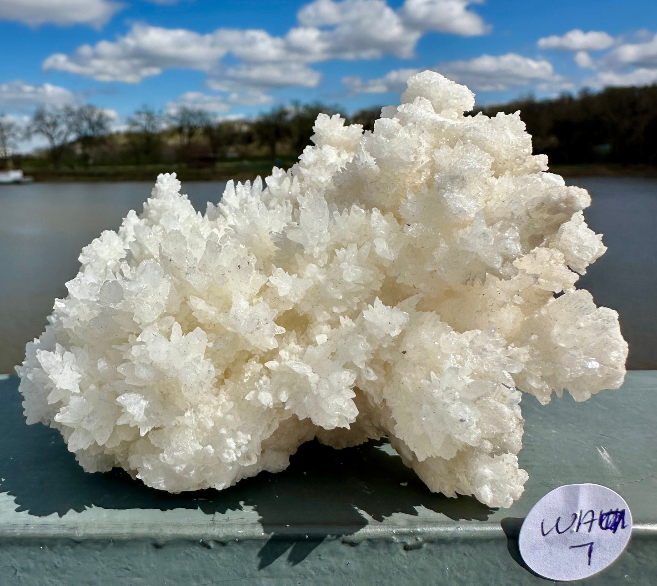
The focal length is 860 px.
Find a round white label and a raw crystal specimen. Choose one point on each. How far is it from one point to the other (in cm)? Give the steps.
Round white label: pixel (575, 531), depth ~ 15.6 cm
Raw crystal specimen: pixel (334, 310), depth ~ 15.9 cm
Difference in the image plane ~ 5.9 cm
Depth difference = 15.9 - 15.6 = 0.3 cm
Total distance = sqrt(difference in the image plane**2 + depth difference**2) = sqrt(5.9**2 + 0.3**2) = 5.9 cm
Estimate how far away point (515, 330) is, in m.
0.165
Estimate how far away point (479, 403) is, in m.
0.151
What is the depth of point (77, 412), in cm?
15.2
